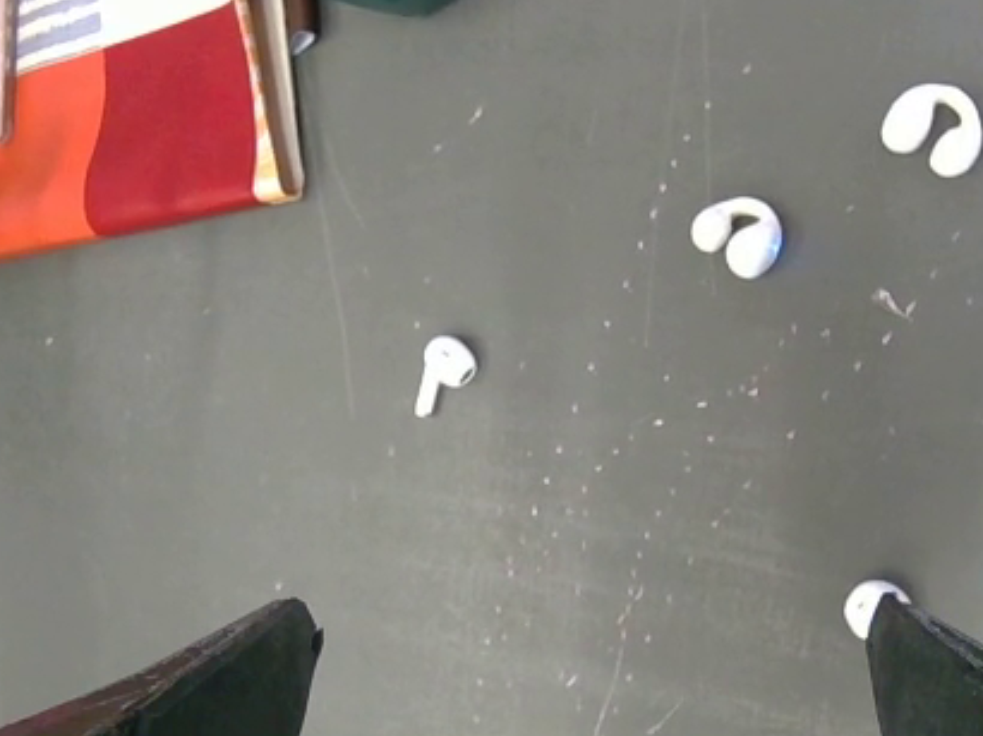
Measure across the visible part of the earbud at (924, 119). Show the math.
True size ~ 2.8 cm
Endpoints: (892, 103), (982, 148)
Size in the image = sqrt((982 - 892)**2 + (148 - 103)**2) = 101 px
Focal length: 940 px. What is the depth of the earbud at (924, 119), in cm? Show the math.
Distance from the camera = focal length * true size / size in the image = 940 * 2.8 / 101 = 26.1 cm
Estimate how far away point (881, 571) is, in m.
0.285
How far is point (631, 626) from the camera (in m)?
0.319
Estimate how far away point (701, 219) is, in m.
0.299
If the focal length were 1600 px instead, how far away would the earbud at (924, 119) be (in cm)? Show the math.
Distance from the camera = focal length * true size / size in the image = 1600 * 2.8 / 101 = 44.4 cm
